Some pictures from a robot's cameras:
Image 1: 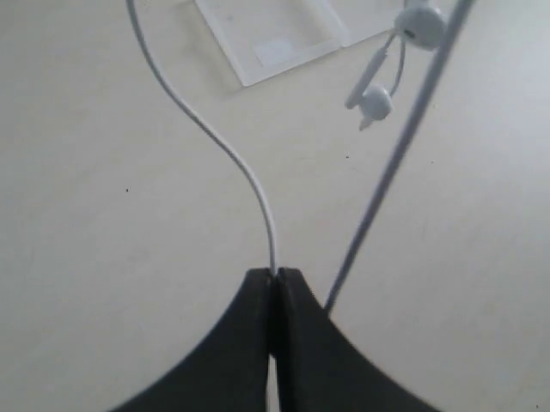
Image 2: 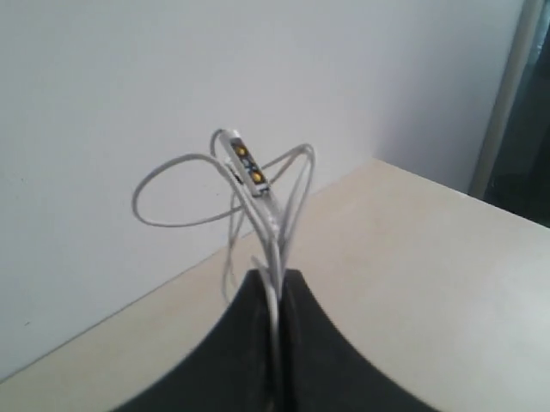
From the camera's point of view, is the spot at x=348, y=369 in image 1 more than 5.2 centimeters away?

Yes

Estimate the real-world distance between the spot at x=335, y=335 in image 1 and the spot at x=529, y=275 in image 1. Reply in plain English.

The real-world distance between the spot at x=335, y=335 in image 1 and the spot at x=529, y=275 in image 1 is approximately 25.7 centimeters.

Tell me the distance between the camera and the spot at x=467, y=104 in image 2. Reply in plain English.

The depth of the spot at x=467, y=104 in image 2 is 95.9 centimeters.

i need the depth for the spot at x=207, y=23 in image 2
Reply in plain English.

The z-distance from the camera to the spot at x=207, y=23 in image 2 is 38.5 centimeters.

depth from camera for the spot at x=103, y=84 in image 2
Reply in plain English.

The distance from the camera to the spot at x=103, y=84 in image 2 is 33.8 centimeters.

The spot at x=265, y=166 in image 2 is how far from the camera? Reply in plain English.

The z-distance from the camera to the spot at x=265, y=166 in image 2 is 51.8 centimeters.

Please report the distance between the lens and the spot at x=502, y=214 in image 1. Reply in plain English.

The depth of the spot at x=502, y=214 in image 1 is 30.2 centimeters.

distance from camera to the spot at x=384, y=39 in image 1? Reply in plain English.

Relative to the camera, the spot at x=384, y=39 in image 1 sits at a depth of 37.1 centimeters.

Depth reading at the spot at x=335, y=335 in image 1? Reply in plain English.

The spot at x=335, y=335 in image 1 has a depth from the camera of 8.3 centimeters.

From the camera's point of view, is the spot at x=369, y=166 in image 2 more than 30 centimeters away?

Yes

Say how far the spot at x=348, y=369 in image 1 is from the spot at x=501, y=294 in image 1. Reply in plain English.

Measured in 3D, the distance from the spot at x=348, y=369 in image 1 to the spot at x=501, y=294 in image 1 is 25.0 centimeters.

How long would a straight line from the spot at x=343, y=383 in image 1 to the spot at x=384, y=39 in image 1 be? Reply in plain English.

The real-world distance between the spot at x=343, y=383 in image 1 and the spot at x=384, y=39 in image 1 is approximately 35.5 centimeters.

